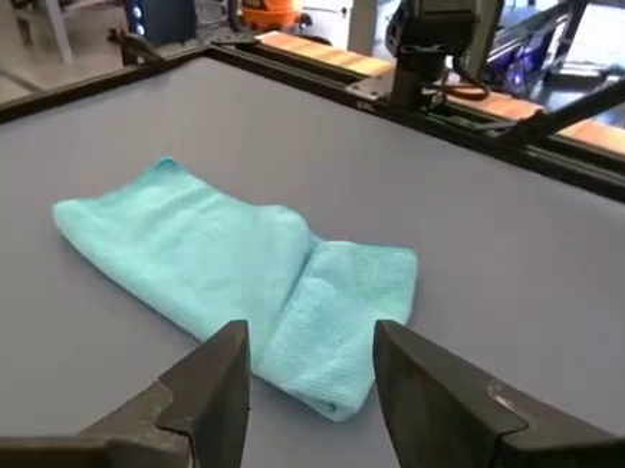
- State the lateral offset of the towel located at (221,259) with respect to the gripper tips. Reply in plain English.
- Laterally, the towel located at (221,259) lies away from the gripper tips by 1.9 inches to the left.
- How far ahead along the tool axis is the towel located at (221,259) from the TCP? Reply in plain English.
- Counting only the direction the gripper points, the towel located at (221,259) is ahead of the jaw tips by 10.5 inches.
